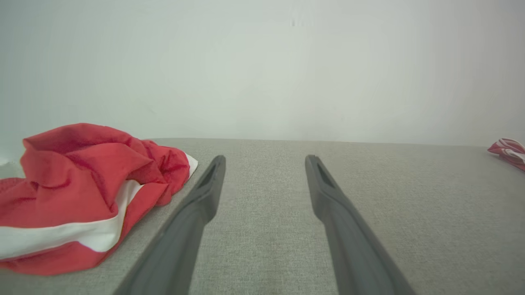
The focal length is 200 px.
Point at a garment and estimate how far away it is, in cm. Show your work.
Pixel: (103, 174)
Endpoints: (98, 125), (98, 264)
Span in the image = 264 - 125 = 139 px
Actual span: about 14.7 cm
Distance = focal length * actual span / span in the image = 200 * 14.7 / 139 = 21.2 cm
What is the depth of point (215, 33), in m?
0.489
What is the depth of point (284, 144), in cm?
42.1
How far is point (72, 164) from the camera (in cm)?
18.7
